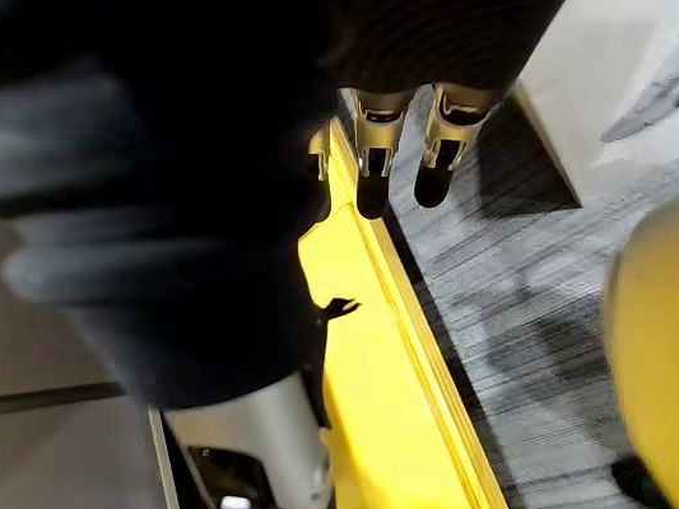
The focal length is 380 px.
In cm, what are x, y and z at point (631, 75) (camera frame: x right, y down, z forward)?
(19.0, -11.7, 25.4)

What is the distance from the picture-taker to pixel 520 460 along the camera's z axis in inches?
21.01

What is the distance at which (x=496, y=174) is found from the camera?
592mm

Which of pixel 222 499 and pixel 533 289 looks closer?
pixel 222 499

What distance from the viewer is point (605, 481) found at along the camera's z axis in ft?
1.55

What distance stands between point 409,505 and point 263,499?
423mm

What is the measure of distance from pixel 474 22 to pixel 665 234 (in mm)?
120

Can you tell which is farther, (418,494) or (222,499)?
(418,494)

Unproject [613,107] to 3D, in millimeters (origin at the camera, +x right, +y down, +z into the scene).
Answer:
(199, -107, 284)

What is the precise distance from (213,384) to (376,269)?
1.382 feet

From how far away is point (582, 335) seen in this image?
1.659 ft

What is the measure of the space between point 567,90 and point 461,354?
1.450 feet

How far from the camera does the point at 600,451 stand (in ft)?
1.57

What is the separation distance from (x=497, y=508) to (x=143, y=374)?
1.552 ft

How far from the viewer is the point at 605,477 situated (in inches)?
18.61

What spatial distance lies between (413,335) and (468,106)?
0.37 meters

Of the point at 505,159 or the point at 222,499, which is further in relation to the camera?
the point at 505,159

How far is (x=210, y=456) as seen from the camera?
67 mm

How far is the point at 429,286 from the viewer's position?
2.102 ft

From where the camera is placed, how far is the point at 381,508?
43.2 cm

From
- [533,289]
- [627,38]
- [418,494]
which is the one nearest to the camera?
[627,38]

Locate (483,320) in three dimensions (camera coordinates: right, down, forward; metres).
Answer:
(0.220, 0.102, 0.585)

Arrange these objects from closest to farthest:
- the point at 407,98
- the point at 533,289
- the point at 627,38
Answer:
the point at 407,98 → the point at 627,38 → the point at 533,289
